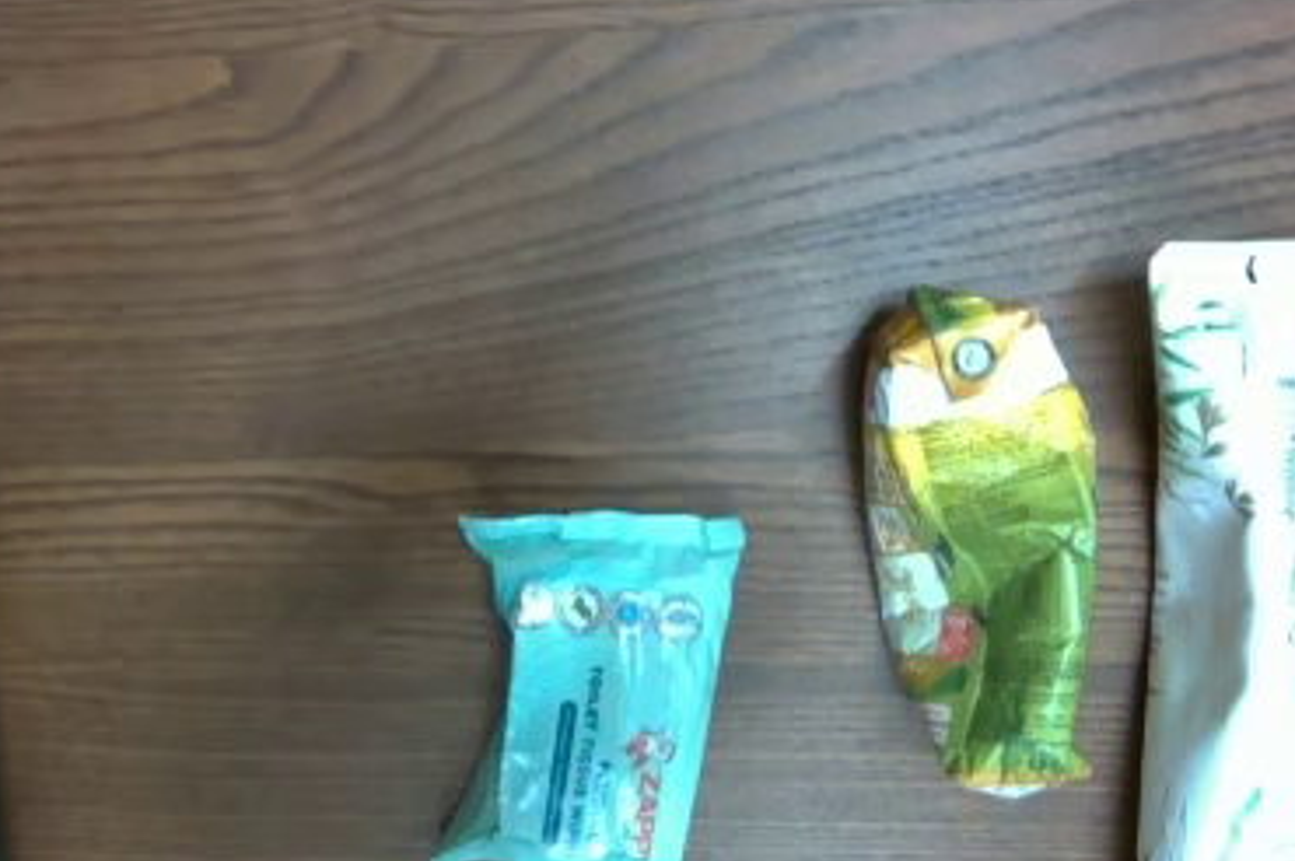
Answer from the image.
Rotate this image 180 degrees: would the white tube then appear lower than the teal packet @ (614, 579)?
no
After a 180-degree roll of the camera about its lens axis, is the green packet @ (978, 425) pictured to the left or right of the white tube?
right
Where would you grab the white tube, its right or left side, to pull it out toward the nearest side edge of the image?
right
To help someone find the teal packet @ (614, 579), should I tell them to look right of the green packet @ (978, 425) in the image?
no
